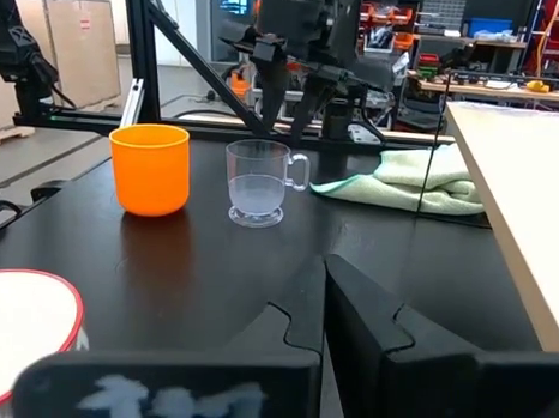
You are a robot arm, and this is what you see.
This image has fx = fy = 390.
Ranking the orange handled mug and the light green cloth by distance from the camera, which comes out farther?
The light green cloth.
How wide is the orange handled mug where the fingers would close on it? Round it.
Approximately 0.08 m.
